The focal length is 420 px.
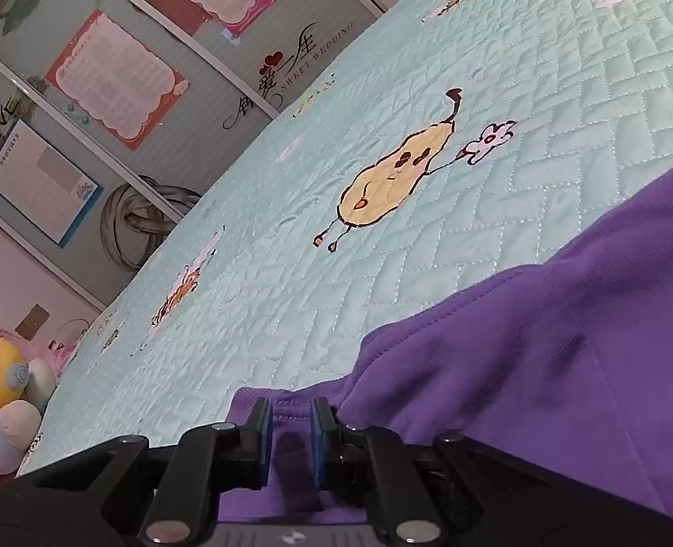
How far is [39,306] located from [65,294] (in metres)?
0.231

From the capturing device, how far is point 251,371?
0.679 feet

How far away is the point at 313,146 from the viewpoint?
0.439m

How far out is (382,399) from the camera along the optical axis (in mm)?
109

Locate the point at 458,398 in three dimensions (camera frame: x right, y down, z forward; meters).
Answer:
(0.030, 0.030, 0.097)

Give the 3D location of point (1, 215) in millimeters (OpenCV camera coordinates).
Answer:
(-1776, -355, 1743)

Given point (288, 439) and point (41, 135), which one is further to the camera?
point (41, 135)

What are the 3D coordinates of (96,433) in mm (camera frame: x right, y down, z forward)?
(-244, 161, 360)

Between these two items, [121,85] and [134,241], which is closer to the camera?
[121,85]

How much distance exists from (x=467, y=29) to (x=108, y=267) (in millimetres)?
2126

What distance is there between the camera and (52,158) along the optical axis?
1698 millimetres

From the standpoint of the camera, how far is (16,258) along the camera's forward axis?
176.6 cm

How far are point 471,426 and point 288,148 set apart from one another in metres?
0.509

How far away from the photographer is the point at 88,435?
0.379 metres

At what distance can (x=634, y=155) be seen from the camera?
0.369 ft

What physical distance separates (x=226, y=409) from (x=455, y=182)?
0.156 metres

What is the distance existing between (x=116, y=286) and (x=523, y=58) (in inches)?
88.20

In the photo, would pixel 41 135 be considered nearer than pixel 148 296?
No

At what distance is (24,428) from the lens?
778 mm

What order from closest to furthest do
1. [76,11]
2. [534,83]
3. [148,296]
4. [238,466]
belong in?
[238,466]
[534,83]
[148,296]
[76,11]

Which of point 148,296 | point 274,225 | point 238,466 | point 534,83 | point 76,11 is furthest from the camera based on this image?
point 76,11

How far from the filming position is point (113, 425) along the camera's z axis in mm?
332

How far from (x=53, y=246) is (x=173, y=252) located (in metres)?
1.648
